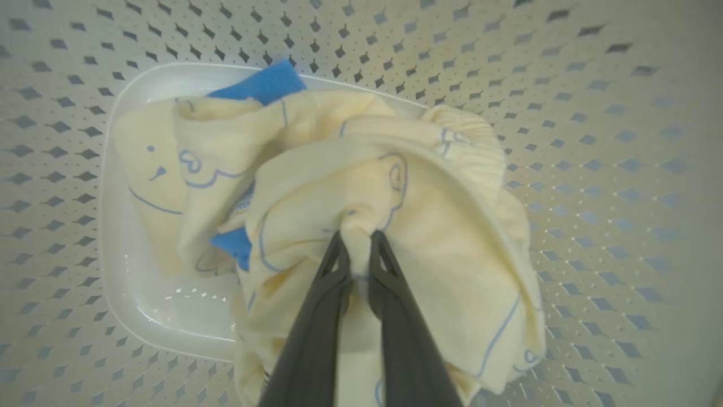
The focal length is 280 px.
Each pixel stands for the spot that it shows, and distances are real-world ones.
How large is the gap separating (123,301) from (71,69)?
0.126m

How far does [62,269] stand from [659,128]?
269mm

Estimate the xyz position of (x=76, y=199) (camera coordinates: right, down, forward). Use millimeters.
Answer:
(-156, 2, 147)

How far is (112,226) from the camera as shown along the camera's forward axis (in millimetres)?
158

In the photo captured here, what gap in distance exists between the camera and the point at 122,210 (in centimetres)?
15.6

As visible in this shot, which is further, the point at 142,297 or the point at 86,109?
the point at 142,297

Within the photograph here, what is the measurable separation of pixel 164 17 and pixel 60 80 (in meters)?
0.058

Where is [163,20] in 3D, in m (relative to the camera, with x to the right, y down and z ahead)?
(-0.085, -0.076, 0.115)

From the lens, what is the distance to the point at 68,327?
0.134 m

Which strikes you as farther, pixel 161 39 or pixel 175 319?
pixel 175 319

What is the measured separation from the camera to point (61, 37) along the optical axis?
10.8cm

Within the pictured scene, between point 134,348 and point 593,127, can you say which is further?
point 134,348

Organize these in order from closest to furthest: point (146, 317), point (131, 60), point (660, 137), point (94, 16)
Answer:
point (660, 137) → point (94, 16) → point (131, 60) → point (146, 317)

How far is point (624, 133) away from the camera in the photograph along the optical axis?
93 millimetres

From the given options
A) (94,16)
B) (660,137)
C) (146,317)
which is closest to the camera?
(660,137)

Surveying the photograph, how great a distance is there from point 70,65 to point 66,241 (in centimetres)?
9.3

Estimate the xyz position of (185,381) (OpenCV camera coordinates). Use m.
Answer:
(-0.093, 0.098, 0.144)

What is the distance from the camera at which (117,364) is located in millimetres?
138

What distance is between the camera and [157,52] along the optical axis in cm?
13.1

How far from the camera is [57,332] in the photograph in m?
0.129

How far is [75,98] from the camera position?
0.129 m

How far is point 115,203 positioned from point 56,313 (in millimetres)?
62
